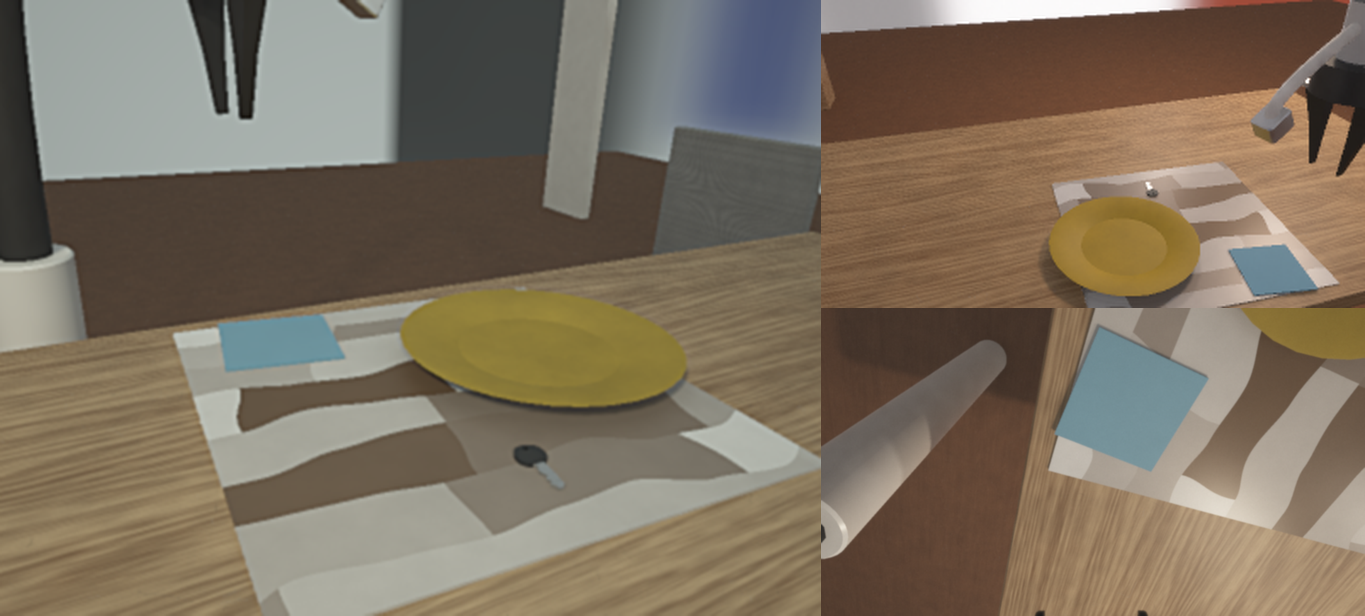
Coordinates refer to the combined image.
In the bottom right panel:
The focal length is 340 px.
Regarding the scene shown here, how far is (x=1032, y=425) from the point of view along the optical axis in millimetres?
290

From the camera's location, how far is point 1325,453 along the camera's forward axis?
29.9cm

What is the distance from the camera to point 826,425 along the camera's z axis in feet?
3.32

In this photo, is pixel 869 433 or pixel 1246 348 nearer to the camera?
pixel 1246 348

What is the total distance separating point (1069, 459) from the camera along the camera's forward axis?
0.997ft

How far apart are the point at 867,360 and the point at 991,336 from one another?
0.35 meters

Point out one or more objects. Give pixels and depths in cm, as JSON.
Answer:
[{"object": "tile", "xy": [1128, 401], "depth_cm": 27.3}]

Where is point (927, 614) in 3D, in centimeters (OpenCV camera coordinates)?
(-71.4, 65.9, 145.8)

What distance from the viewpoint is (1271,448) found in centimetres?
29.7

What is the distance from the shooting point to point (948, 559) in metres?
1.29

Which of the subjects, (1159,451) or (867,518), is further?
(867,518)

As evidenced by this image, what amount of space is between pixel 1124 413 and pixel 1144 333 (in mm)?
64

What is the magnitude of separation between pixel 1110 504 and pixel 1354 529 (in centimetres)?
25.1

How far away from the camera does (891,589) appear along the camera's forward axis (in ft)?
4.52

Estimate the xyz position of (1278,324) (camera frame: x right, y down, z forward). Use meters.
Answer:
(0.128, -0.095, 0.233)

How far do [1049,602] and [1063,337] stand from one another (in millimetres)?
305

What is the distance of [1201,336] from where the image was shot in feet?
0.82
